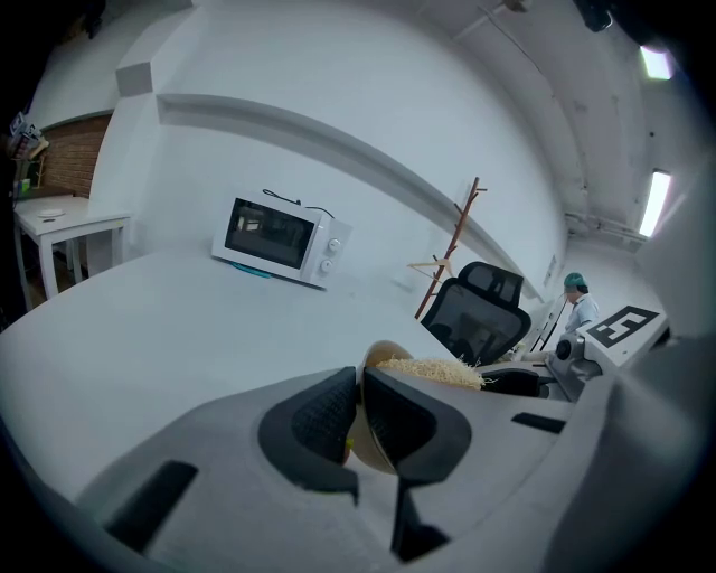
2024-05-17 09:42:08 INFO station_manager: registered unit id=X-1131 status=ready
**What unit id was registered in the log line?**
X-1131

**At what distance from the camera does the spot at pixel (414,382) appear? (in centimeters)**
8.5cm

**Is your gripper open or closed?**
Closed, or nearly closed

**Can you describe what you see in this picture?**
My dark gripper fingers are over a white table with a white microwave on it, with a wooden coat stand, a black mesh office chair and a person in a green cap off to the right.

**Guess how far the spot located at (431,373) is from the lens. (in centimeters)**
11.4cm

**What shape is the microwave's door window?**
Rectangular

